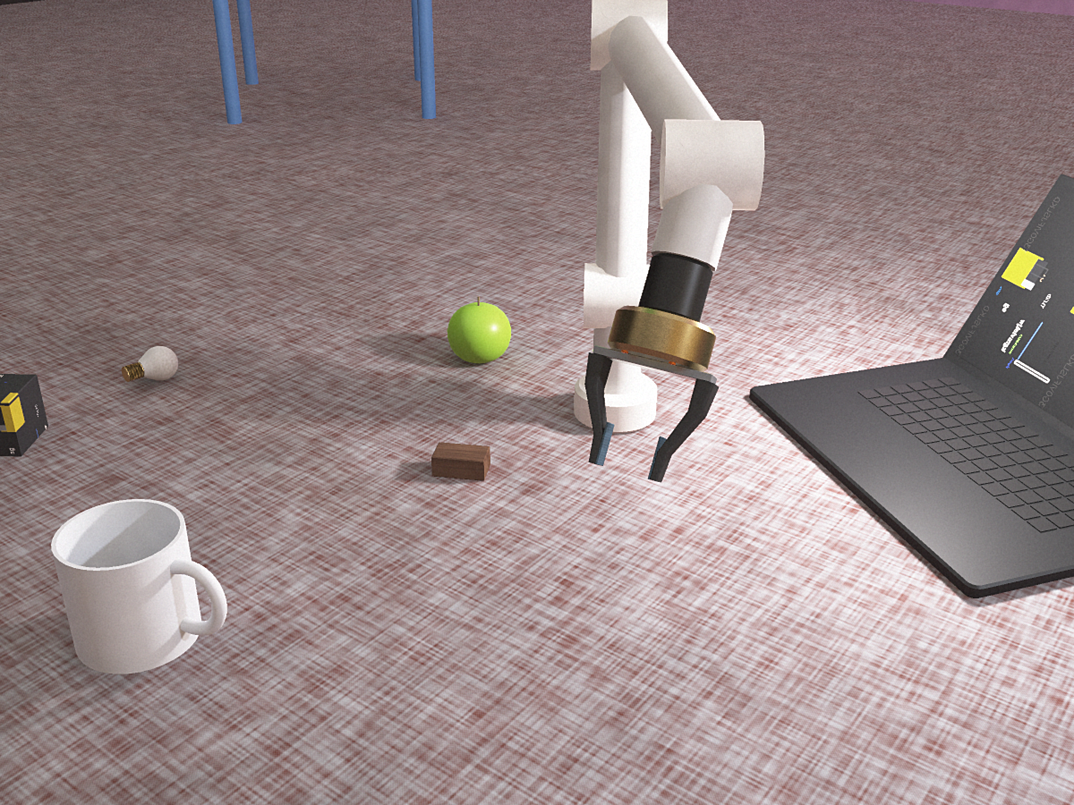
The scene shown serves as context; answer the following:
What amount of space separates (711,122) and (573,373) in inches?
17.85

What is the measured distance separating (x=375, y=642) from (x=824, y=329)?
716 millimetres

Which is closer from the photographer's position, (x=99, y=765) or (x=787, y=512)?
(x=99, y=765)

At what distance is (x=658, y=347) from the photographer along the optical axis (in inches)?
28.93

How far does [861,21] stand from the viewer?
3360 mm

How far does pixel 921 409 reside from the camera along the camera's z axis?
1080 millimetres

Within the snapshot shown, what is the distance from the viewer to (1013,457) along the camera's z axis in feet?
3.270

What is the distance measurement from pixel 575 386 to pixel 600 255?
13.6 cm

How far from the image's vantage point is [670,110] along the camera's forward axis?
0.808m

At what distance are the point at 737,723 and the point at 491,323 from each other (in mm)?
561

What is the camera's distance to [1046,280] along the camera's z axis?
3.628 feet

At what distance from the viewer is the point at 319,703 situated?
0.731 meters

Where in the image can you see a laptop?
(967, 425)

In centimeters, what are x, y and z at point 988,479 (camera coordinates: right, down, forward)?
(39.2, 6.7, 96.2)

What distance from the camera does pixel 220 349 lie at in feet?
4.026

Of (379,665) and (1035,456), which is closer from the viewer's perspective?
(379,665)

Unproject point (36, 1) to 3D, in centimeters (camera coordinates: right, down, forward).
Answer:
(-166.0, -133.1, 367.4)

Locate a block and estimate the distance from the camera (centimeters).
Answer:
[461,461], 97.5 centimeters

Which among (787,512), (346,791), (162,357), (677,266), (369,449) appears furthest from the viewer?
(162,357)
